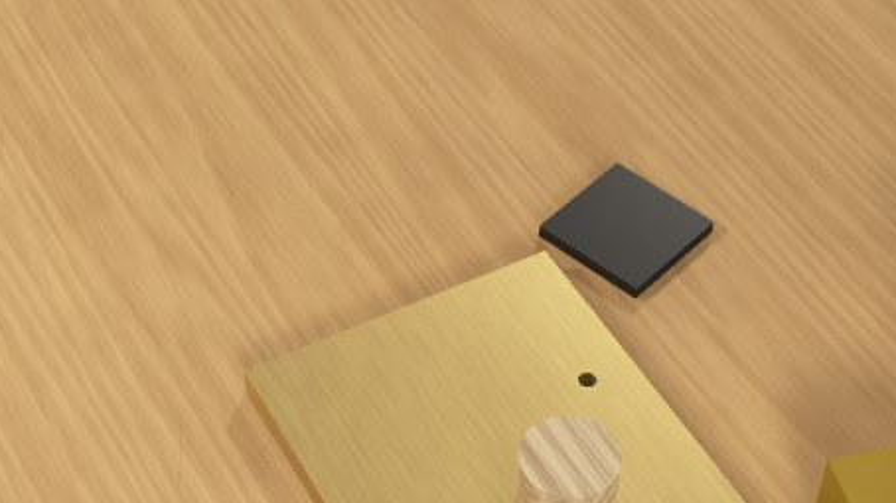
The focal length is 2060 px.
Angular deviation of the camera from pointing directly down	42°
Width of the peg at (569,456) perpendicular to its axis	0.03 m
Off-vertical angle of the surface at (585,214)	90°
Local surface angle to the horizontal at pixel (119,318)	0°
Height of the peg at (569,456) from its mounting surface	0.06 m
